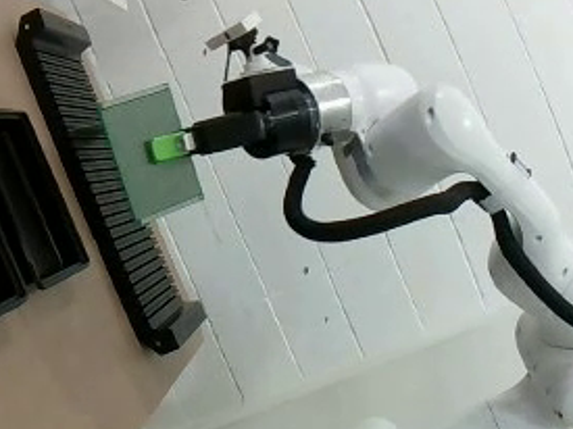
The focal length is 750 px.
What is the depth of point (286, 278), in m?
2.190
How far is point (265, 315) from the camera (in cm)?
222.0
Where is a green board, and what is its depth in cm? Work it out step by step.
Position in the image: (159, 188)
Opposite edges: (133, 96), (169, 211)
Size in pixels = √((169 - 133)² + (211 - 96)²) = 121 px
Real size ≈ 11.4 cm
Depth = focal length · real size / size in pixels = 750 · 11.4 / 121 = 70.7 cm
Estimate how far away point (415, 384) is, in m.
2.140
